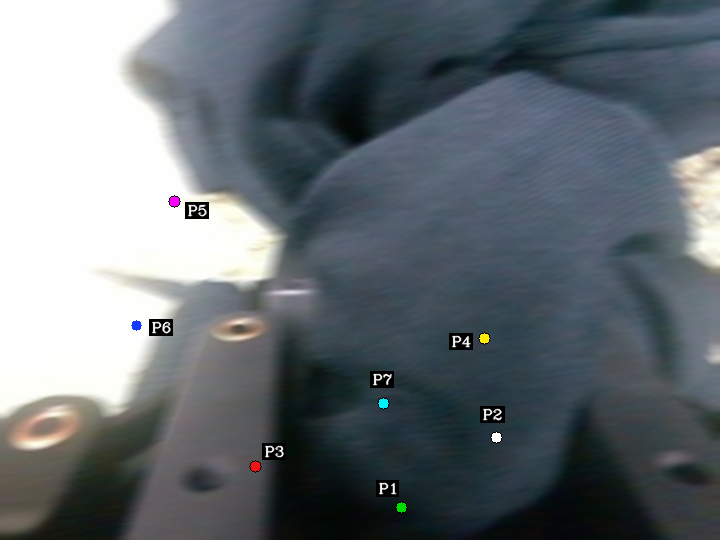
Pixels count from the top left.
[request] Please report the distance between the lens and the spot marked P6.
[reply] The spot marked P6 sits about 14.7 cm away.
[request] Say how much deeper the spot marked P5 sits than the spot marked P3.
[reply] Looks like 9.1 cm.
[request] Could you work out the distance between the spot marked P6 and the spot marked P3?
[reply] About 10.9 cm, straight-line.
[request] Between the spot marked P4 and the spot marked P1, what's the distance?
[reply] Just about 2.5 cm.
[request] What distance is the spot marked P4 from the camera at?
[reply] The spot marked P4 sits about 6.5 cm away.
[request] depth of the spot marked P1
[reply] Close to 6.6 cm.
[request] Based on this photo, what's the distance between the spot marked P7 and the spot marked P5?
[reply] Roughly 10.4 cm in a straight line.
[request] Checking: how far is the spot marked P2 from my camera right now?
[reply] 6.3 cm, roughly.
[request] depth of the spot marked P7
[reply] Around 6.8 cm.
